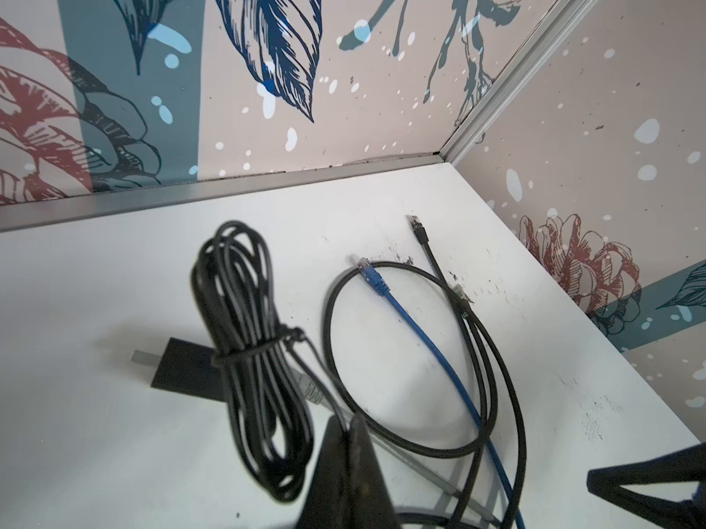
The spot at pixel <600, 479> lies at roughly 20.1 cm from the camera.
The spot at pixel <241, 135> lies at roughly 30.9 cm from the camera.
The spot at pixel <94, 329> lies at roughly 18.1 cm from the camera.
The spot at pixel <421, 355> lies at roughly 30.6 cm from the camera.
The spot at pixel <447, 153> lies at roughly 68.7 cm from the camera.
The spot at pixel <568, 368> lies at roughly 43.0 cm from the camera.
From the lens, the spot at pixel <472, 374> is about 32.8 cm away.
